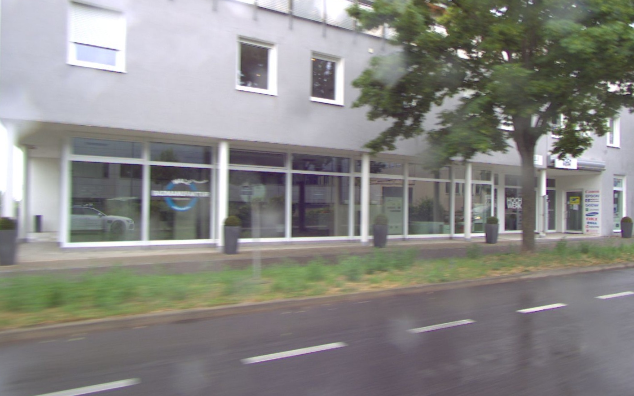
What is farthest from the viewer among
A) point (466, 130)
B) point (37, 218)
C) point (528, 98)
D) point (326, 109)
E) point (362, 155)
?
point (37, 218)

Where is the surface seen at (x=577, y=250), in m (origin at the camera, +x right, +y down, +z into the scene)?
(6.88, 1.34, 11.68)

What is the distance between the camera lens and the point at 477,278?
26.1ft

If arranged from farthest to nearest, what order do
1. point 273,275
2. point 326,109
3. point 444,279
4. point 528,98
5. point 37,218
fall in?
1. point 37,218
2. point 326,109
3. point 528,98
4. point 444,279
5. point 273,275

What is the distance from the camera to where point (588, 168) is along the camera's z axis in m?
22.2

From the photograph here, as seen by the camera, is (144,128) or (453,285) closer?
(453,285)

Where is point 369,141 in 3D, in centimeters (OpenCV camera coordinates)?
(147, -151, 1238)

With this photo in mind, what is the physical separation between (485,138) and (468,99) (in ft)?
6.03

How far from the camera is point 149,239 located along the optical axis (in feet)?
41.3

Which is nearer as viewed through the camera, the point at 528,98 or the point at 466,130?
the point at 528,98

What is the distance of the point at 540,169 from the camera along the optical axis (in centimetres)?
2023

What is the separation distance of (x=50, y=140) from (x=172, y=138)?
4.65 meters

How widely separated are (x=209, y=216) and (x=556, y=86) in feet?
31.8

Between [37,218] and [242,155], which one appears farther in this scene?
[37,218]

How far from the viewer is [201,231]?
14180mm

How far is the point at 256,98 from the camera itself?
13.1 meters

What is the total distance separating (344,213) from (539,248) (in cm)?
738

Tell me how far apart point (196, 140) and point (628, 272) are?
37.0ft

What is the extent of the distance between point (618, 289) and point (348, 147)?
9298 mm

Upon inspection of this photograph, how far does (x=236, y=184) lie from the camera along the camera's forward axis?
15.8 m

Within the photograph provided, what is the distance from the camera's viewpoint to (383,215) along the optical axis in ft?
48.1

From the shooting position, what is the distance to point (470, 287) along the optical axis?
776cm

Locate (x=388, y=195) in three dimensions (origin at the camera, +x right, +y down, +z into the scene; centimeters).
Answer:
(295, -11, 1824)
